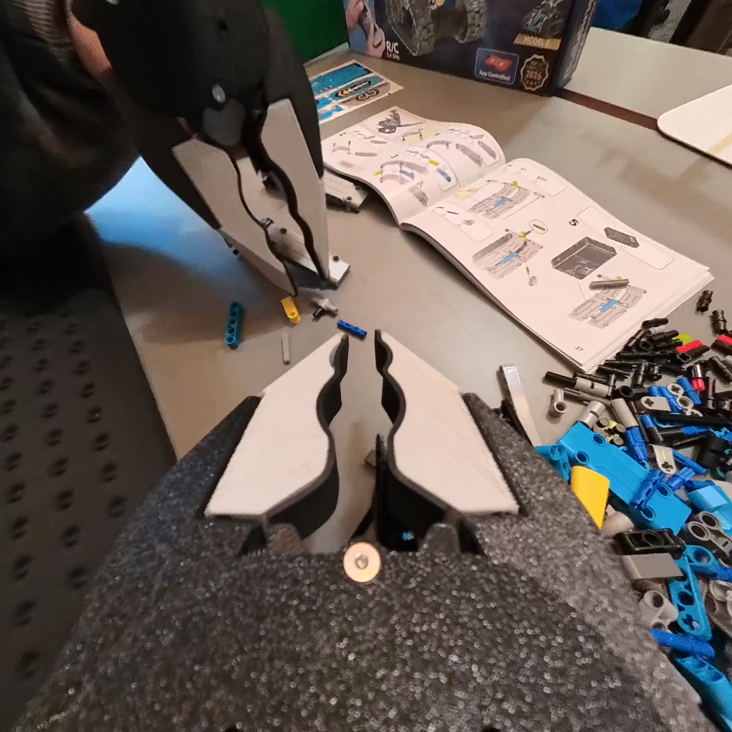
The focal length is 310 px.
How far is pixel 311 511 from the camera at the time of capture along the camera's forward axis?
7.1 cm

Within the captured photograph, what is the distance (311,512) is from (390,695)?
0.120ft

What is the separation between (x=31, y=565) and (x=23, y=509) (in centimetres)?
3.2

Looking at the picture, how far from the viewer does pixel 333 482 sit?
2.96 inches

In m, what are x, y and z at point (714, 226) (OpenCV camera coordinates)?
(0.263, -0.105, 0.232)

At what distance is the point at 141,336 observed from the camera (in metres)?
0.243

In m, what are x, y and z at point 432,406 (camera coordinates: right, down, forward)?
(0.020, 0.012, 0.090)

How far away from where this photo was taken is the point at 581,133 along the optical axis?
0.308 m

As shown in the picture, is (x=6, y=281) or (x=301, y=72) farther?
(x=6, y=281)

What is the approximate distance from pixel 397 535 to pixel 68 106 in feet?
1.032

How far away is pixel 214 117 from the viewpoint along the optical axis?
0.168m

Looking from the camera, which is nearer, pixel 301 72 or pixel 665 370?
pixel 301 72

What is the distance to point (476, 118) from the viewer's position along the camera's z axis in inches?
13.47

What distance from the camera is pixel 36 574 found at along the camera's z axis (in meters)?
0.149

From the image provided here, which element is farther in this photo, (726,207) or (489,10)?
(489,10)

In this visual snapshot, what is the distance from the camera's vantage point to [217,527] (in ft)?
0.199

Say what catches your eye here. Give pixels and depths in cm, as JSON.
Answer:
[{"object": "dark perforated mat", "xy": [59, 396], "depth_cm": 19.9}, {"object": "dark printed box", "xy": [475, 39], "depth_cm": 35.2}, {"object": "open instruction booklet", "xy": [535, 237], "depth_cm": 23.6}]

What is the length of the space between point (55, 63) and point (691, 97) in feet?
1.752
